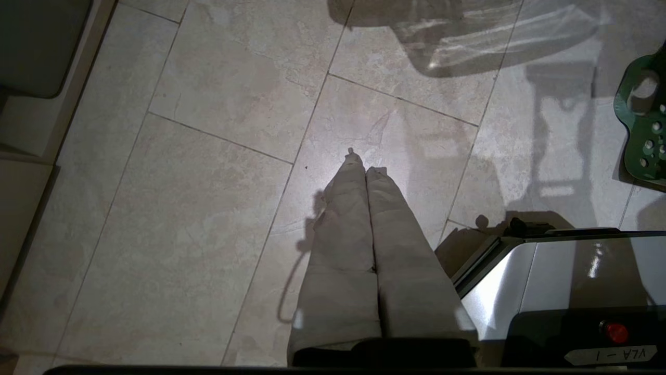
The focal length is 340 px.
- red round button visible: yes
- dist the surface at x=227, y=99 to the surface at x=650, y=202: 912mm
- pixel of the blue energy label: not in this picture
